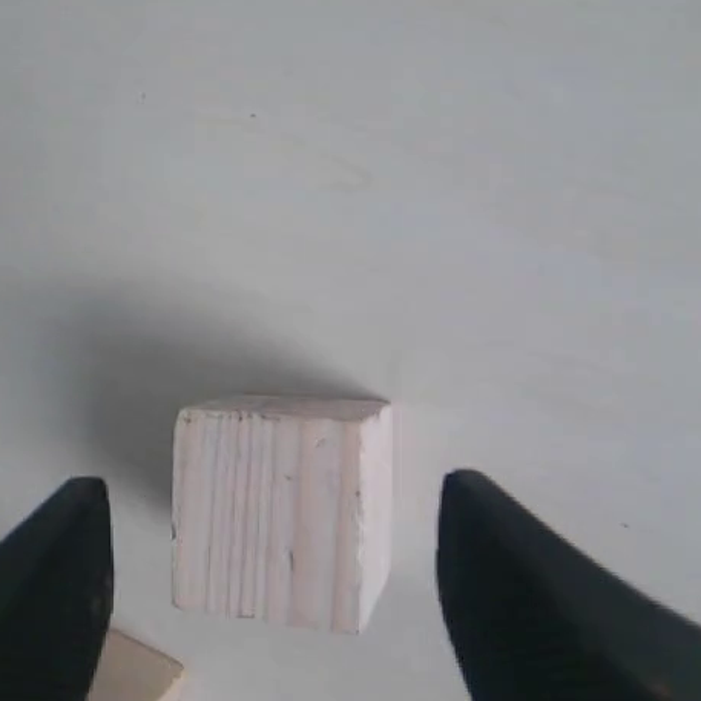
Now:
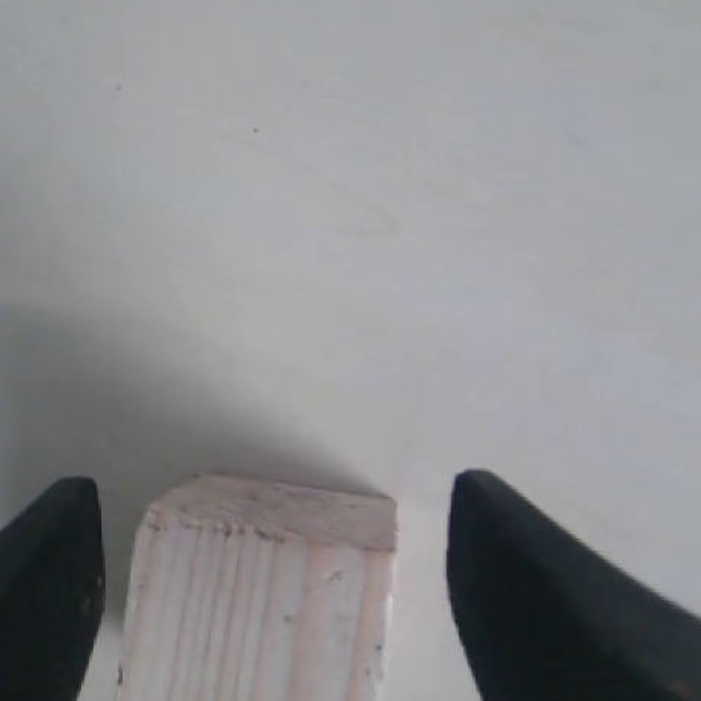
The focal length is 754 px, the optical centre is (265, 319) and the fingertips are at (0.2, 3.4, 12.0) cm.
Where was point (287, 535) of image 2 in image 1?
[282, 416]
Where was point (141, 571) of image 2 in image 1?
[181, 453]
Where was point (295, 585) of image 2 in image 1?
[291, 452]
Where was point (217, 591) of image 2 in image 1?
[236, 462]
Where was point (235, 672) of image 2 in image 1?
[254, 521]
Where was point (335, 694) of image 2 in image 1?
[328, 530]
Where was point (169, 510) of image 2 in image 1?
[197, 408]
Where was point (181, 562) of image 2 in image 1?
[209, 443]
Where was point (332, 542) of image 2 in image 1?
[316, 418]
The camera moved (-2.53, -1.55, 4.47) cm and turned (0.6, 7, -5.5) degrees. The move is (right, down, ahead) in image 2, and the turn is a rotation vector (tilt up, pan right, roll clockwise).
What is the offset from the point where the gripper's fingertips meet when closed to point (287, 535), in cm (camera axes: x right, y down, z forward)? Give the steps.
Same point in image 1: (282, 416)
Lens distortion: small
Corrected for the turn = (282, 416) rotated by (-0.6, -7, 5.5) degrees = (180, 421)
Disparity in y = 421 - 535 = -114 px
Pixels from centre = 421 - 319 = 102 px
Depth = (focal length · move down - pixels from centre · move ahead) / disparity = (754 · (-1.55) - 102 · 4.47) / (-114) = (-1168.7 - 455.94) / (-114) = -1624.64 / (-114) = 14.3 cm
Right of the camera = (x - centre x) · depth / focal length = (287 - 265) · 14.3 / 754 = 0.4 cm
Down from the camera = (y - centre y) · depth / focal length = (535 - 319) · 14.3 / 754 = 4.1 cm
Offset = (right, down, depth) - fingertips = (0.4, 4.1, 14.3) - (0.2, 3.4, 12.0) = (0.2, 0.7, 2.3) cm
Between the fingers? no
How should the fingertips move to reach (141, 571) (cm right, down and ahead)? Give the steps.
Same point in image 1: (181, 453)
Lens distortion: small
Corrected for the turn = (181, 453) rotated by (-0.6, -7, 5.5) degrees = (73, 451)
Disparity in y = 451 - 571 = -120 px
Pixels from centre = 451 - 319 = 132 px
Depth = (focal length · move down - pixels from centre · move ahead) / disparity = (754 · (-1.55) - 132 · 4.47) / (-120) = (-1168.7 - 590.04) / (-120) = -1758.74 / (-120) = 14.7 cm
Right of the camera = (x - centre x) · depth / focal length = (141 - 265) · 14.7 / 754 = -2.4 cm
Down from the camera = (y - centre y) · depth / focal length = (571 - 319) · 14.7 / 754 = 4.9 cm
Offset = (right, down, depth) - fingertips = (-2.4, 4.9, 14.7) - (0.2, 3.4, 12.0) = (-2.6, 1.5, 2.7) cm
Between the fingers? no
